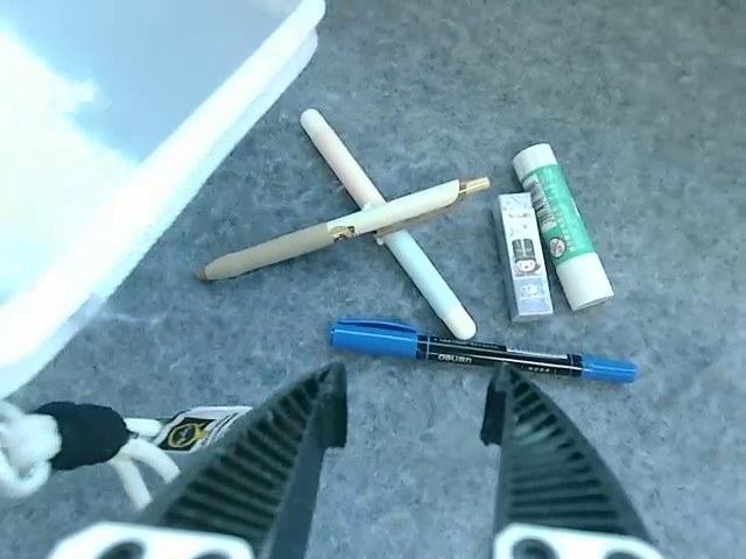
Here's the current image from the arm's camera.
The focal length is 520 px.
1. Tell me how long the glue stick seen at x=567, y=226 is, end to end. Use a full sentence.
The physical length of the glue stick seen at x=567, y=226 comes to roughly 0.083 m.
2. If you stretched a string from the small box seen at x=522, y=256 straight to the glue stick seen at x=567, y=226, how long would it be? Use a full sentence.
The glue stick seen at x=567, y=226 lies at a distance from the small box seen at x=522, y=256 of about 0.025 m.
3. Report the depth value at the blue pen seen at x=478, y=352. Use a full sentence.
The camera sees the blue pen seen at x=478, y=352 at a depth of 0.237 m.
